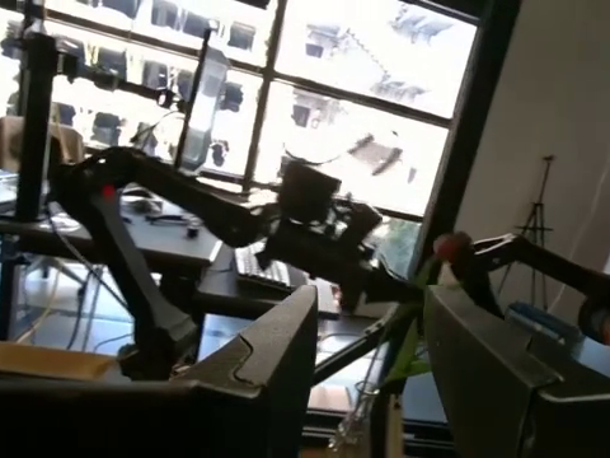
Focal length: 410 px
Out of the point at <149, 42> and the point at <304, 351>, the one further from the camera is the point at <149, 42>.
Between the point at <478, 401> and the point at <420, 96>, the more distant from the lens is the point at <420, 96>.
From where the picture was taken, the point at <338, 47> is about 10.6 feet away.
